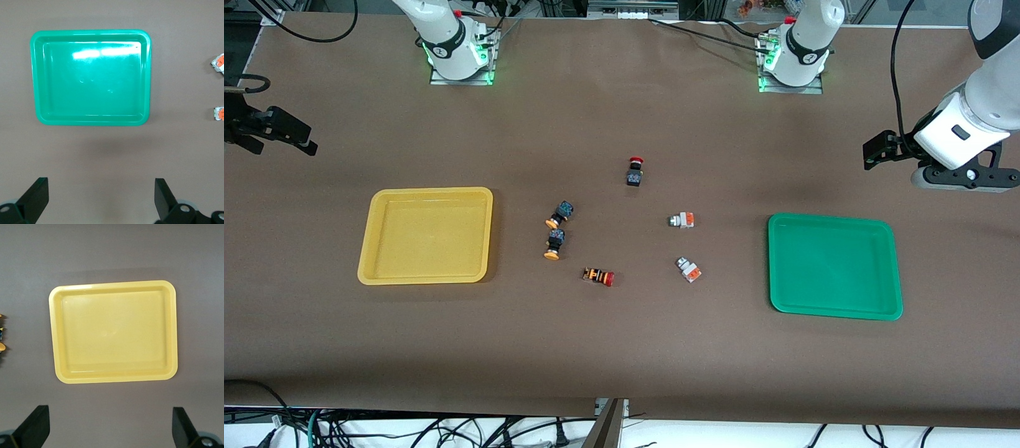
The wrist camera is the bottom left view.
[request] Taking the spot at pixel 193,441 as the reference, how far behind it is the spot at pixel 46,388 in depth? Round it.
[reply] 20 inches
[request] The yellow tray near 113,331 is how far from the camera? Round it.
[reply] 23 inches
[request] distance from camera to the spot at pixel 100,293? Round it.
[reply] 23 inches
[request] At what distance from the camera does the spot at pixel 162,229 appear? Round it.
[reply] 21 inches
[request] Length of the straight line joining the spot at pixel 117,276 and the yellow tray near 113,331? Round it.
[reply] 6 inches
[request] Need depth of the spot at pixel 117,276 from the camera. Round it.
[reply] 22 inches
